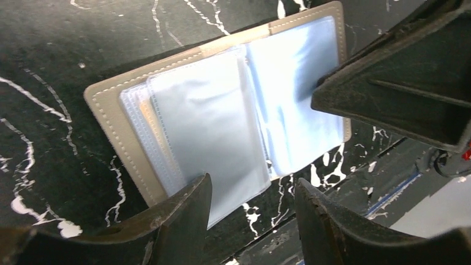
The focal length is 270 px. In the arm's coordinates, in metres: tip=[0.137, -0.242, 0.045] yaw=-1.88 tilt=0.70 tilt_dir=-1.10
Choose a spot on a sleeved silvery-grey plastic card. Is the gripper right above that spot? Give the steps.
Sleeved silvery-grey plastic card: pixel (206, 113)
Spot straight below the gripper: (230, 163)
Offset right in the picture ≈ -0.014 m
Offset up in the picture ≈ 0.034 m
Picture right, in the arm's axes = (cos(yaw), sin(yaw)) = (cos(-1.88), sin(-1.88)) = (-0.304, -0.953)
Picture up, in the arm's axes = (-sin(yaw), cos(yaw)) = (0.953, -0.304)
Move = offset right * picture right + offset up * picture up = -0.014 * (-0.304, -0.953) + 0.034 * (0.953, -0.304) = (0.037, 0.003) m
New position = tip + move = (0.137, -0.242) + (0.037, 0.003) = (0.174, -0.239) m
Distance to move = sqrt(0.037^2 + 0.003^2) = 0.037 m
Lined up (within 0.02 m)? 0.037 >= 0.02, so no
